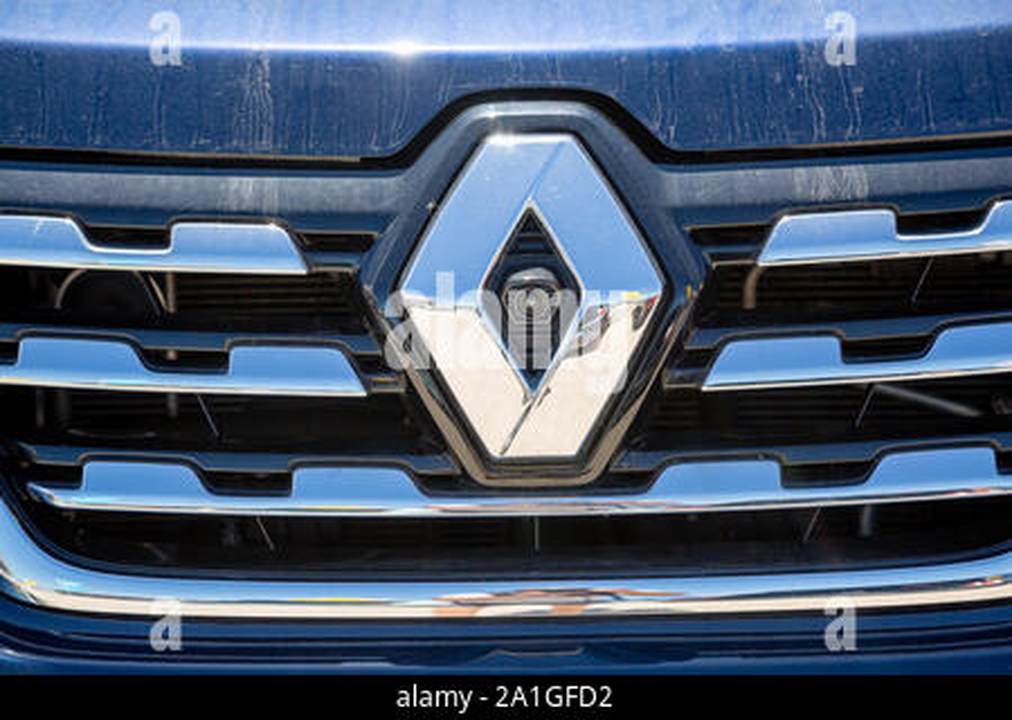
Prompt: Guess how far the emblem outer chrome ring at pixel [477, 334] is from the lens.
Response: Depth: 35.4 in.

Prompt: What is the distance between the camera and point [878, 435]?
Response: Approximately 37.2 in.

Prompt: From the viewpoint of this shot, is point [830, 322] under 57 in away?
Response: yes

